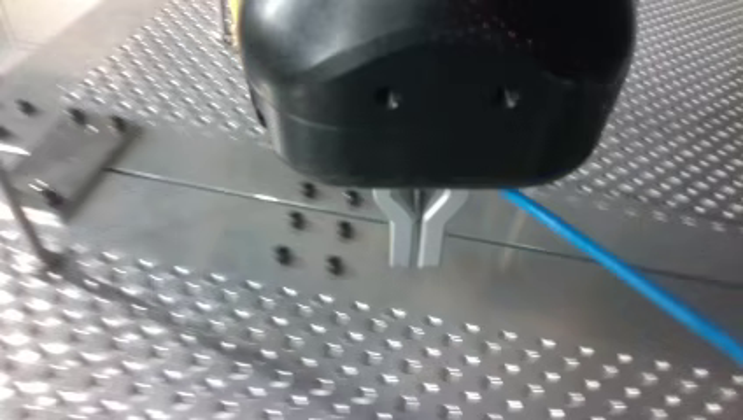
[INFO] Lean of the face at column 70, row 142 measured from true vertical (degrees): 89
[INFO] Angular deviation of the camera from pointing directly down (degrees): 47
